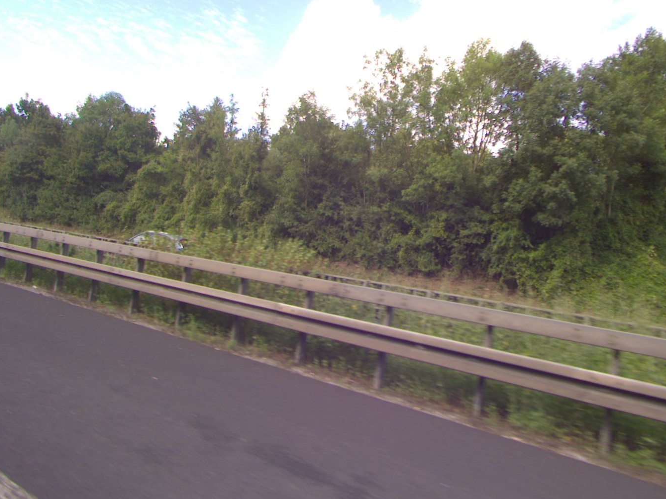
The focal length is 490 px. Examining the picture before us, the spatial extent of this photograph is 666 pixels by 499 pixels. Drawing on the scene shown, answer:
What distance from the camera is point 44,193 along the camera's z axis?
50.1m

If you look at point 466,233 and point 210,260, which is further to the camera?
point 466,233

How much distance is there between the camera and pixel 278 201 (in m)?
33.4

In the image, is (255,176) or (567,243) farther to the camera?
(255,176)

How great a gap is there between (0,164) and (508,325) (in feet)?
219

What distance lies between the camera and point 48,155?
51.2 metres

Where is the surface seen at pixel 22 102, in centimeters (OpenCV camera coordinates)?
(-4422, -2022, 7315)

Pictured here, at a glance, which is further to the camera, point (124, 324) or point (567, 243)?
point (567, 243)

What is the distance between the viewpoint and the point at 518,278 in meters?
24.1

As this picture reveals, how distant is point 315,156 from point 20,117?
6087 centimetres

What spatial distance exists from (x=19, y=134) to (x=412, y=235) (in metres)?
54.3

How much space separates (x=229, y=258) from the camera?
971 cm

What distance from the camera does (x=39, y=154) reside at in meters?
51.2

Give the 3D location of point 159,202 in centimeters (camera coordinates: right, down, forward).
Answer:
(-1479, -387, 4292)

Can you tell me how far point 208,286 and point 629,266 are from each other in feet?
73.8

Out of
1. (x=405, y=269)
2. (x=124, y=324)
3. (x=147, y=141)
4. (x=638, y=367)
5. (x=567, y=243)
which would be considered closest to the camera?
(x=638, y=367)

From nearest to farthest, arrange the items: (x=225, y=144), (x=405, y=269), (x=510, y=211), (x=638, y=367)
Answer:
(x=638, y=367) < (x=510, y=211) < (x=405, y=269) < (x=225, y=144)

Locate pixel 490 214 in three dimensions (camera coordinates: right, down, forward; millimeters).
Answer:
(8365, -1802, 25357)

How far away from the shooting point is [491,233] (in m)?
25.7

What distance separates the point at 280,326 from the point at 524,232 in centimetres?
2079

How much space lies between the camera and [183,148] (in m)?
42.6

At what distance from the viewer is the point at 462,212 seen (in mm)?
26225

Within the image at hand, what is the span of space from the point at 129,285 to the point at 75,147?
1706 inches
